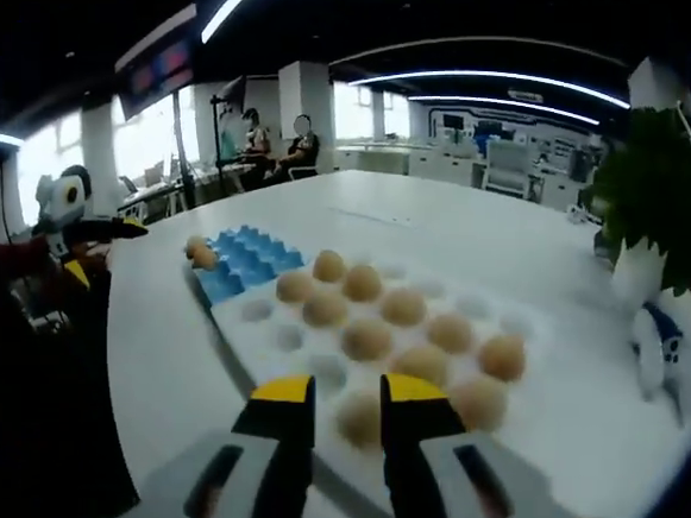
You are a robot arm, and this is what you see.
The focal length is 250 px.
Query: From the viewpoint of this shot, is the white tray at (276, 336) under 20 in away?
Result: Yes
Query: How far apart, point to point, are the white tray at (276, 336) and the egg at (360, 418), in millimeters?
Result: About 108 mm.
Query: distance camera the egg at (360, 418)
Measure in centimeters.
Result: Depth: 13.7 cm.
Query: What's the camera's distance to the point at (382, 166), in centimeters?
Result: 342.8 cm from the camera.
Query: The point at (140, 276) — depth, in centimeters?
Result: It's about 37.5 cm away.
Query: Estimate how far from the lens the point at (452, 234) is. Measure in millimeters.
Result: It's 482 mm away.
